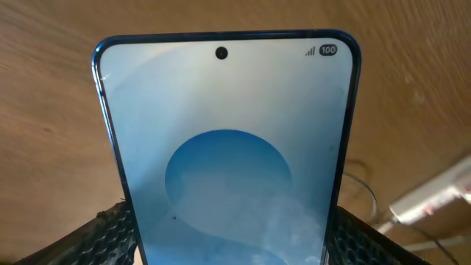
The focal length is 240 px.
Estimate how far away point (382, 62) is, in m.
0.23
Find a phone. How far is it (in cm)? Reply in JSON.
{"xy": [228, 103], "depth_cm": 7.1}
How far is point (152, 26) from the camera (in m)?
0.17
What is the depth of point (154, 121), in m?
0.07
